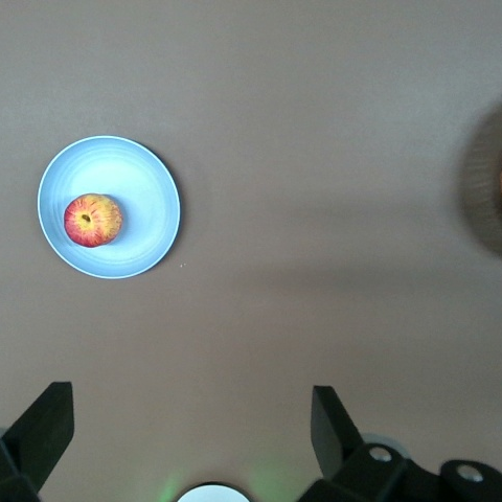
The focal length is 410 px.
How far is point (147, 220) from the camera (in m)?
0.58
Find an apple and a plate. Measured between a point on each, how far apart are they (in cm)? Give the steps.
Apple: at (93, 217), depth ~ 52.4 cm
Plate: at (114, 166), depth ~ 56.7 cm
Gap in the image plane ~ 7.6 cm
Depth gap = 56.7 - 52.4 = 4.3 cm
Total distance = sqrt(gap in the image plane**2 + depth gap**2) = sqrt(7.6**2 + 4.3**2) = 8.7 cm
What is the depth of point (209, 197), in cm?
58.0
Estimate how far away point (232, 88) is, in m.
0.55
